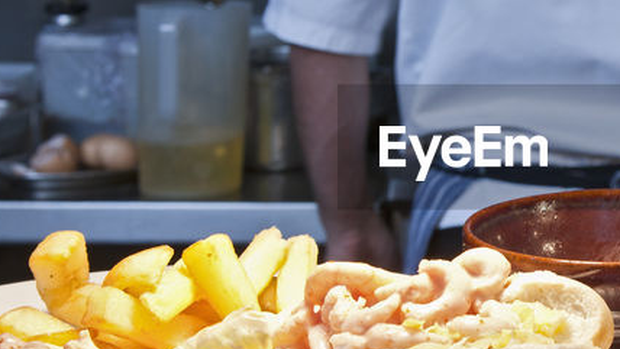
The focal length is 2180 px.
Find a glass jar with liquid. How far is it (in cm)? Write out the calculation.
Location: (191, 97)
Edges: (187, 197), (196, 2)
Size in the image = sqrt((196 - 187)**2 + (197 - 2)**2) = 195 px
Actual size ~ 16.8 cm
Distance = focal length * actual size / size in the image = 2180 * 16.8 / 195 = 187.8 cm
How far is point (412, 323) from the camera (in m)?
0.721
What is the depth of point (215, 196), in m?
1.875
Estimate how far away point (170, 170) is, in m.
1.858
